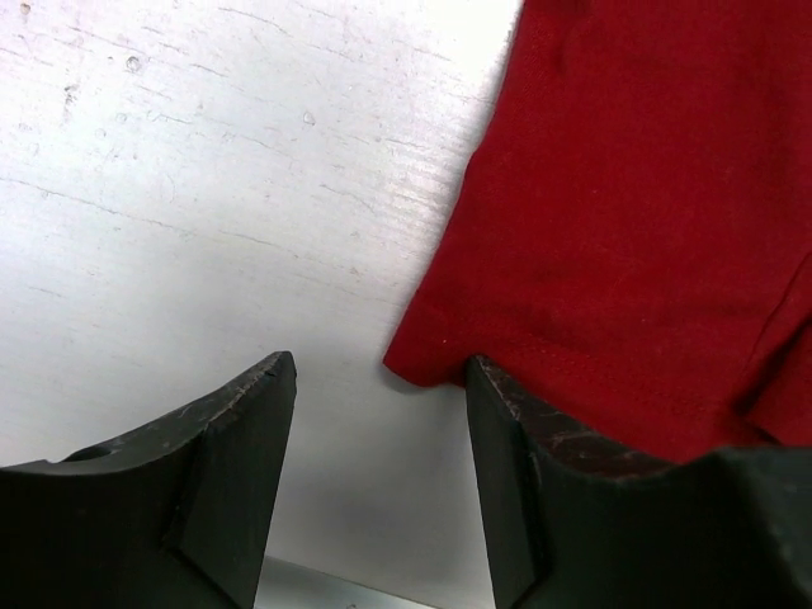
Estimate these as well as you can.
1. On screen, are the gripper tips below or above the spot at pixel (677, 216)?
In the frame, the gripper tips are below the spot at pixel (677, 216).
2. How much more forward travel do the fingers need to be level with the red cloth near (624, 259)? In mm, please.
Something like 23 millimeters.
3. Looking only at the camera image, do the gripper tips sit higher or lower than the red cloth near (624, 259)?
The gripper tips are lower in the camera image.
